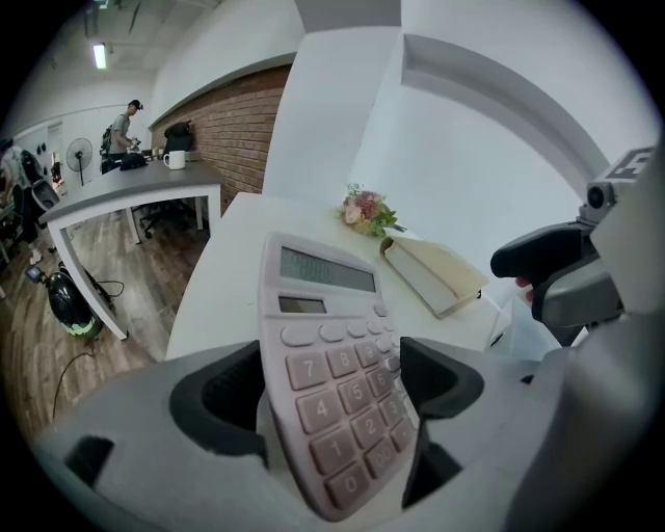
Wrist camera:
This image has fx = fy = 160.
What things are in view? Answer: A calculator held in a gripper, a bouquet of flowers, a tan box-like object, tables, a white mug, a fan and people in the background.
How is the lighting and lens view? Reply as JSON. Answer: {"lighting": "bright indoor", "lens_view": "wide fisheye with dark corners"}
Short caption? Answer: Gripper holding a pink calculator over a white table
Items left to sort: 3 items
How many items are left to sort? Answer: There are 3 items left to sort.
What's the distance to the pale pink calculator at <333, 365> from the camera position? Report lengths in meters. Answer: 0.068
